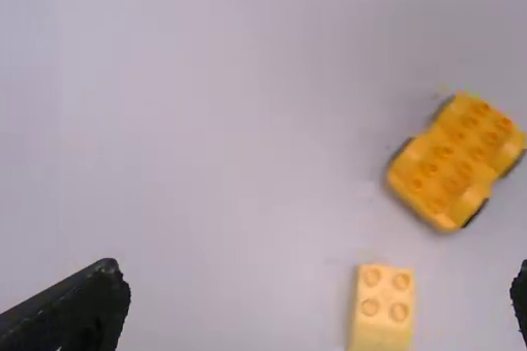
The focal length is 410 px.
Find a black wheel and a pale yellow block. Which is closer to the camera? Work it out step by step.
Black wheel: pixel (466, 222), depth ≈ 25.4 cm
Pale yellow block: pixel (383, 305), depth ≈ 21.9 cm
Comparison: 21.9 < 25.4
Closer: pale yellow block
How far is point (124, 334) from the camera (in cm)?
22.2
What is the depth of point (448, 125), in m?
0.269
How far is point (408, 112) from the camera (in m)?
0.302
